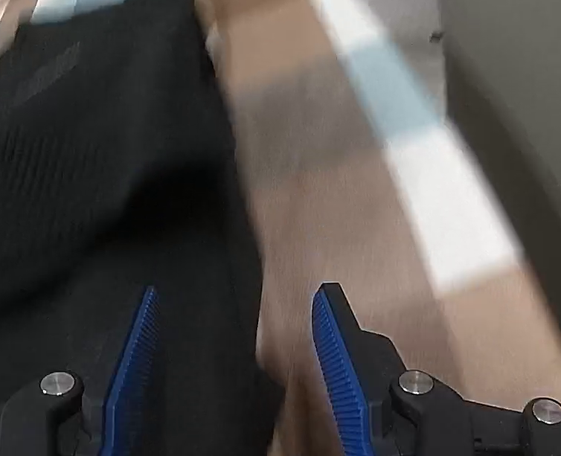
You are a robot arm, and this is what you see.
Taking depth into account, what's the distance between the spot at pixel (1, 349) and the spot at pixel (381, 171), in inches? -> 7.0 inches
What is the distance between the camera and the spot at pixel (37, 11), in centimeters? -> 38.5 centimeters
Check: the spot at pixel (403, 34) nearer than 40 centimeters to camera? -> no
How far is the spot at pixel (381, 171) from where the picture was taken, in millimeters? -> 174 millimeters
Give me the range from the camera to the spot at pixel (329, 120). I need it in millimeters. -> 193 millimeters
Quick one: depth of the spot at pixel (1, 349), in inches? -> 6.6 inches
